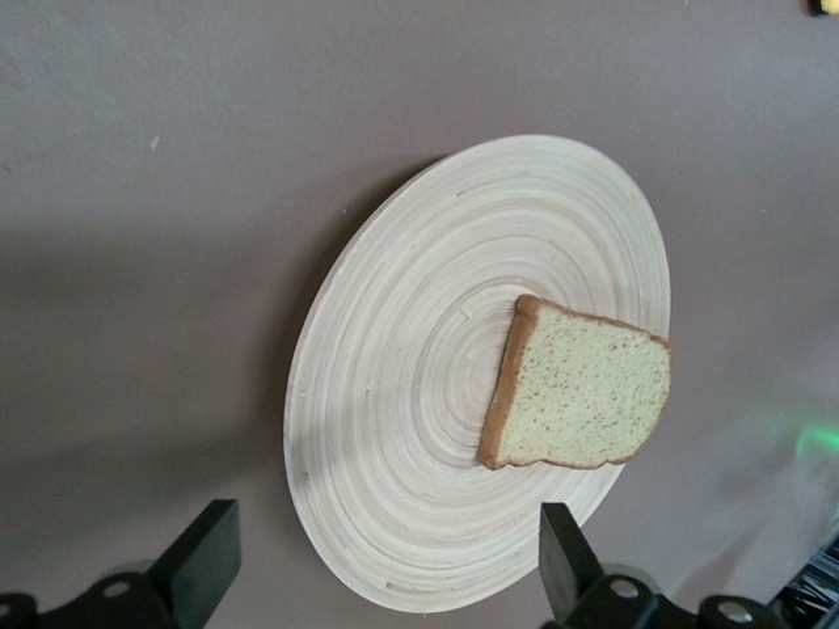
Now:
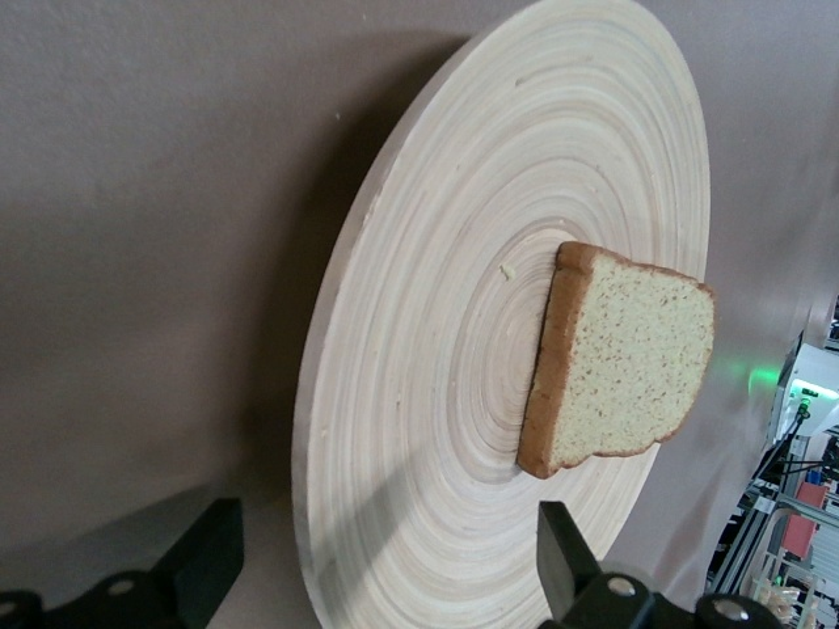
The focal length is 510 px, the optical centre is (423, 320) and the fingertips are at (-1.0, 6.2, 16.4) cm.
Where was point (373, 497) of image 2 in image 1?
[342, 444]
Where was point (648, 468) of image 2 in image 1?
[608, 486]
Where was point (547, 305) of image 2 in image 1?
[507, 340]
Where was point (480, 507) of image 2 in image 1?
[439, 482]
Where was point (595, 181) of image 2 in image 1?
[551, 251]
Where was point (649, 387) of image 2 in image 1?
[598, 414]
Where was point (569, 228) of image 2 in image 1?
[528, 284]
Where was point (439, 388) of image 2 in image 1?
[404, 387]
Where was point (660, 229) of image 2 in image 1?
[621, 290]
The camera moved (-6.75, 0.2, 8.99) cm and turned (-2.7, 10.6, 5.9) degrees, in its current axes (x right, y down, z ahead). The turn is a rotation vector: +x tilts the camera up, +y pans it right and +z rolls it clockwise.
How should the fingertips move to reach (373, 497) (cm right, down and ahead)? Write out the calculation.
In image 1: (342, 444)
Lens distortion: small
Without the rotation = (342, 444) rotated by (2.7, -10.6, -5.9) degrees = (256, 437)
Parallax in x = 256 - 373 = -117 px
Pixels from centre = 256 - 423 = -167 px
Depth = (focal length * move right - pixels from centre * move ahead) / parallax = (510 * (-6.75) - (-167) * 8.99) / (-117) = (-3442.5 - (-1501.33)) / (-117) = -1941.17 / (-117) = 16.6 cm
Right of the camera = (x - centre x) * depth / focal length = (373 - 423) * 16.6 / 510 = -1.6 cm
Down from the camera = (y - centre y) * depth / focal length = (497 - 320) * 16.6 / 510 = 5.8 cm
From the fingertips = (right, down, depth) - fingertips = (-1.6, 5.8, 16.6) - (-1.0, 6.2, 16.4) = (-0.6, -0.4, 0.2) cm
Is that point where the fingertips would close? yes
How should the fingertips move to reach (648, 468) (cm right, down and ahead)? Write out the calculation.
In image 1: (608, 486)
Lens distortion: small
Without the rotation = (608, 486) rotated by (2.7, -10.6, -5.9) degrees = (519, 438)
Parallax in x = 519 - 648 = -129 px
Pixels from centre = 519 - 423 = 96 px
Depth = (focal length * move right - pixels from centre * move ahead) / parallax = (510 * (-6.75) - 96 * 8.99) / (-129) = (-3442.5 - 863.04) / (-129) = -4305.54 / (-129) = 33.4 cm
Right of the camera: about 14.8 cm
Down from the camera: about 9.8 cm
From the fingertips = (right, down, depth) - fingertips = (14.8, 9.8, 33.4) - (-1.0, 6.2, 16.4) = (15.8, 3.6, 17.0) cm
Is that point where the fingertips would close? no
